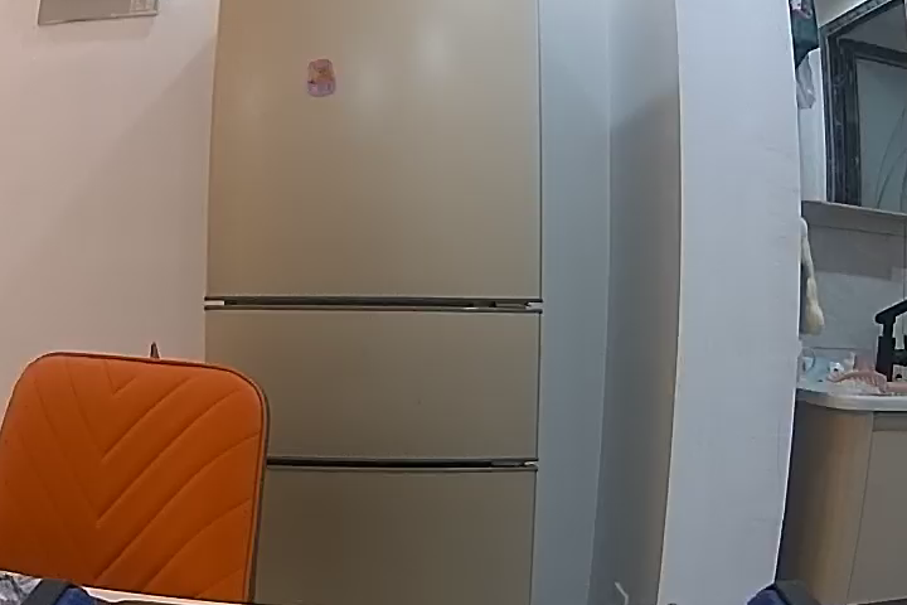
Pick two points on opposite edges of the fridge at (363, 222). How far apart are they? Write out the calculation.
Actual span ≈ 51.0 cm
Edges: (209, 220), (539, 226)
Span in pixels = sqrt((539 - 209)^2 + (226 - 220)^2) = 330 px
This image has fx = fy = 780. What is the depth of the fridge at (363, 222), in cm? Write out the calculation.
Depth = focal length * actual span / span in pixels = 780 * 51.0 / 330 = 120.5 cm
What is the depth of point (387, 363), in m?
1.176
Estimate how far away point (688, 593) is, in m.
1.296
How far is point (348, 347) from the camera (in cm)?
117.4
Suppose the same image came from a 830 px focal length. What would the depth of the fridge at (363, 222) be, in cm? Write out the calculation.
Depth = focal length * actual span / span in pixels = 830 * 51.0 / 330 = 128.3 cm
